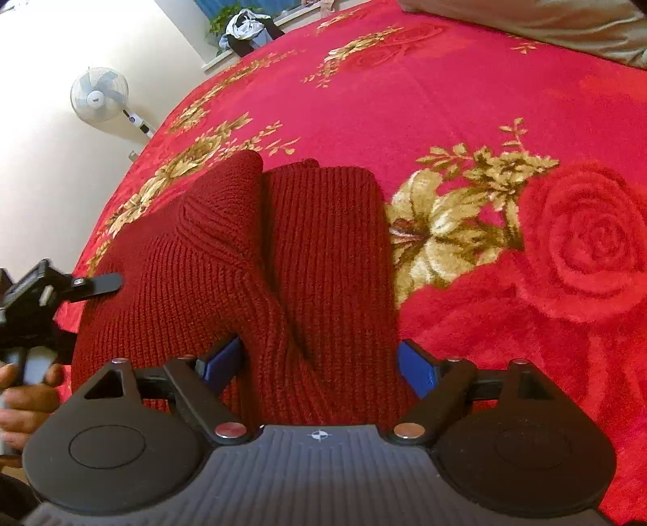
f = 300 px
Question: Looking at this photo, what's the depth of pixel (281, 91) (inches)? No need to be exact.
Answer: I'd say 21 in.

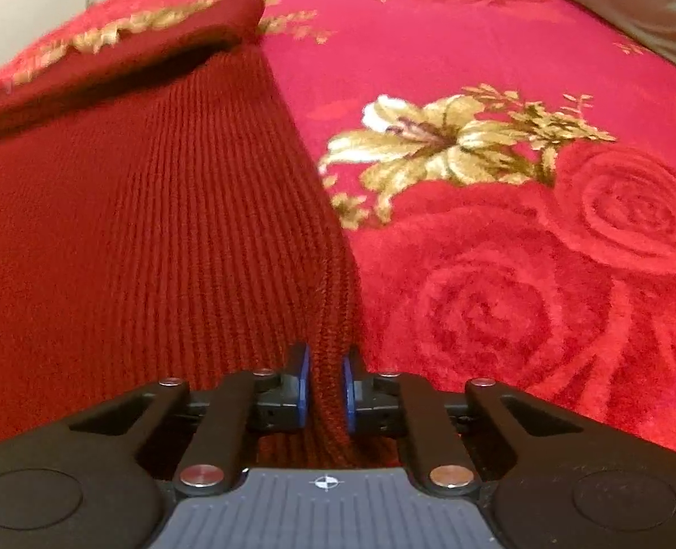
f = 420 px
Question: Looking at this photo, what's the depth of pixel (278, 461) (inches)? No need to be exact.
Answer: I'd say 5 in.

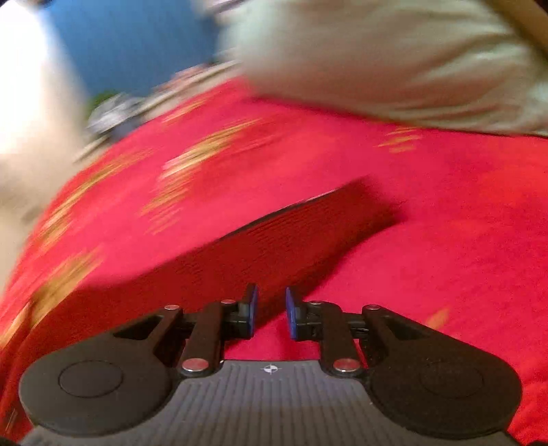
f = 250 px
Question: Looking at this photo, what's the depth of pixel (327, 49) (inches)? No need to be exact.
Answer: I'd say 13 in.

